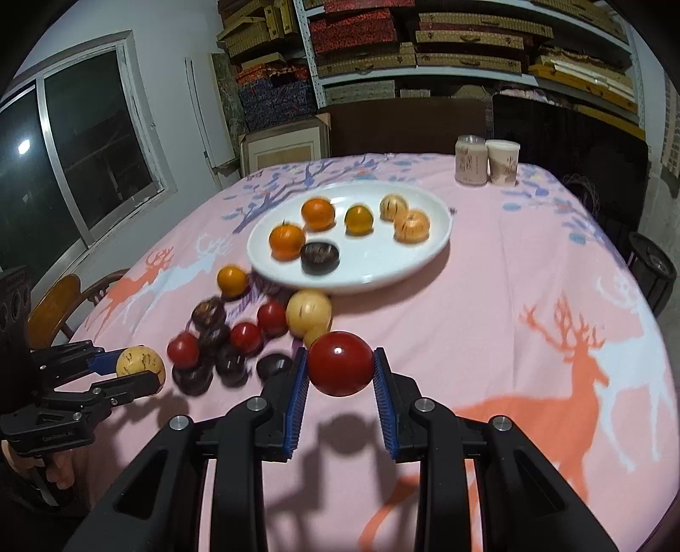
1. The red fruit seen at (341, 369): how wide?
Best guess: 30 millimeters.
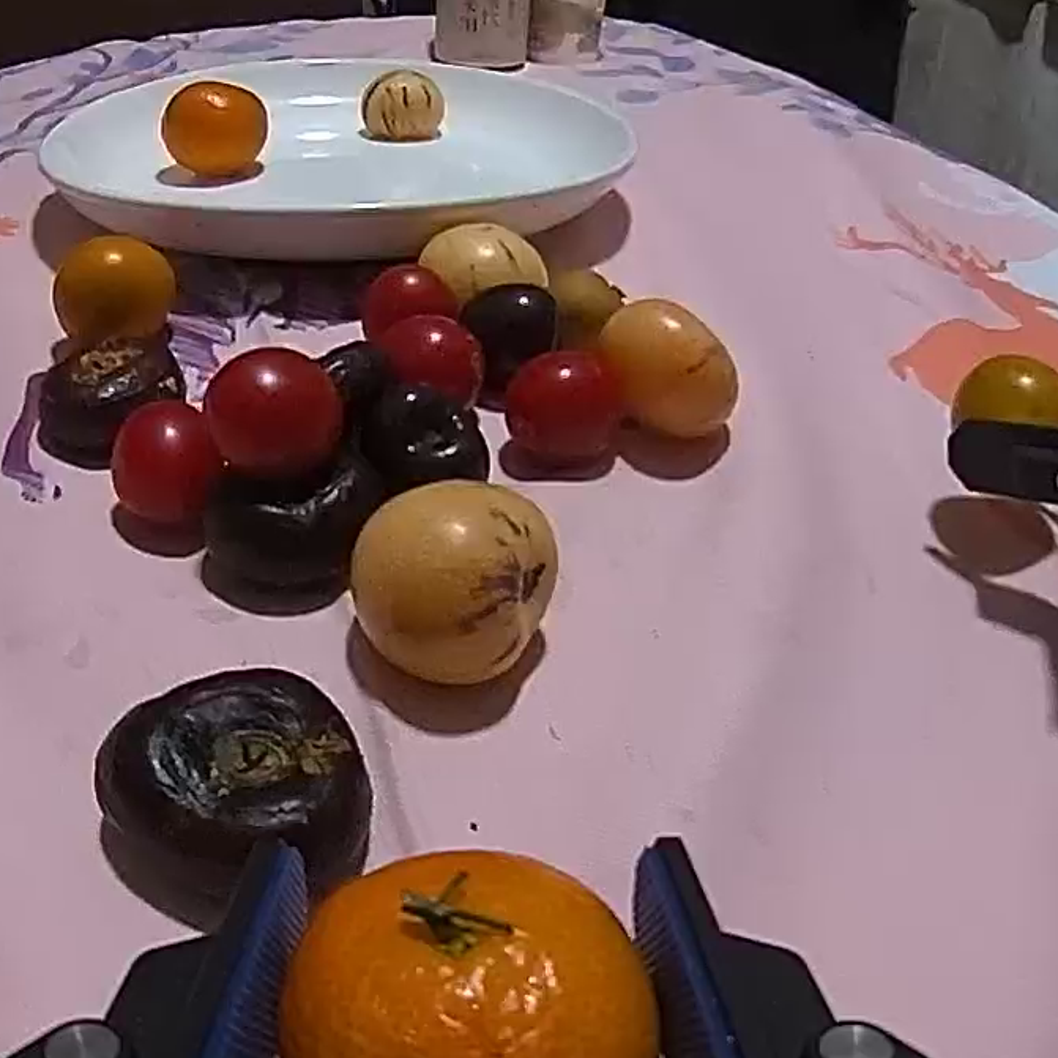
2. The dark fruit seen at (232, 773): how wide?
Best guess: 47 millimeters.
